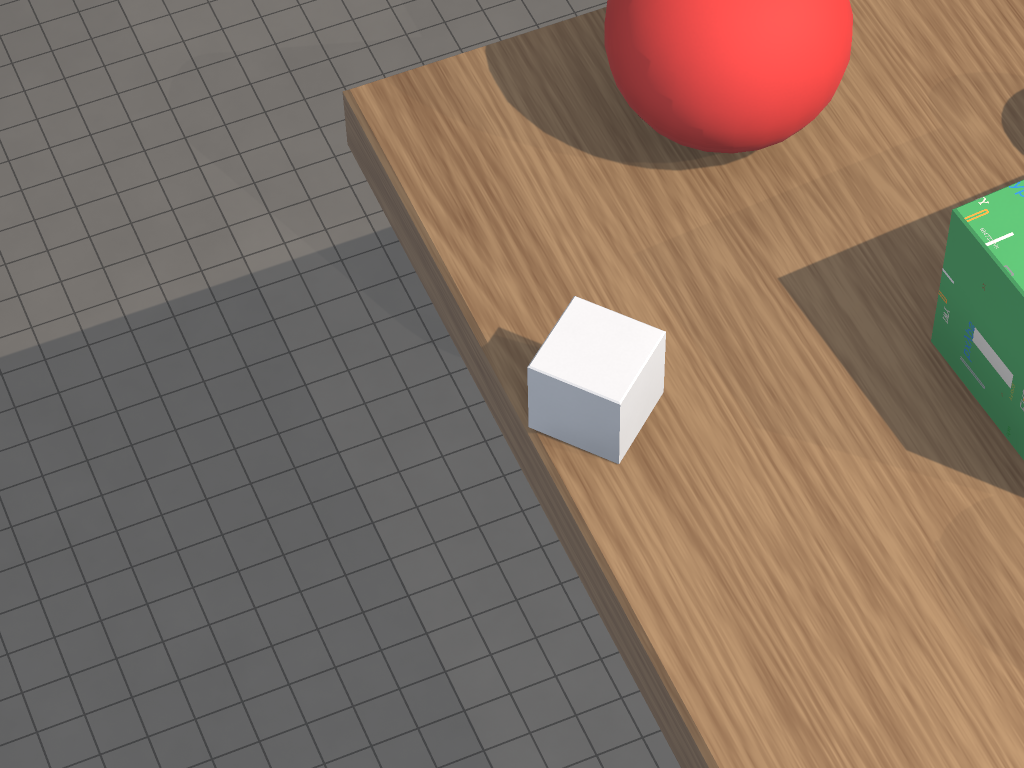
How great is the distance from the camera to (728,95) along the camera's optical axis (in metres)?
0.863

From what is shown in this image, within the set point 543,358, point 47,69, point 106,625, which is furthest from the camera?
point 47,69

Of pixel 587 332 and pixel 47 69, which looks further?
pixel 47 69

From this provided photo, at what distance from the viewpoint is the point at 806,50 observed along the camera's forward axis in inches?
33.97

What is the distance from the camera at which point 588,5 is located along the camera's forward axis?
221.8 cm

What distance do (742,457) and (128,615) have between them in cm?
109.8

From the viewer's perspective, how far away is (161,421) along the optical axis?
1975 mm

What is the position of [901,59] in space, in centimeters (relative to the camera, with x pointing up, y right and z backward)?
(10.8, 13.0, -93.5)

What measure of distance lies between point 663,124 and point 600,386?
109 mm

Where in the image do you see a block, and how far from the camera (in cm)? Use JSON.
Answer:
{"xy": [596, 379], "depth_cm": 81.7}

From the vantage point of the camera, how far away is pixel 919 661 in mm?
792

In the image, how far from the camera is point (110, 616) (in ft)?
6.154

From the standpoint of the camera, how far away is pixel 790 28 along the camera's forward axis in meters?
0.859

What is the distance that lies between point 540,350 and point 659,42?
0.110 m

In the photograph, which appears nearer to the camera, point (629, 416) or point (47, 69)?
point (629, 416)

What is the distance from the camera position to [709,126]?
0.873m

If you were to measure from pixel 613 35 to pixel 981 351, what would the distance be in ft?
0.508

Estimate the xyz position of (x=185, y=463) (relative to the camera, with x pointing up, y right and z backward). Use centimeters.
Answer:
(-5.5, -22.7, -195.2)
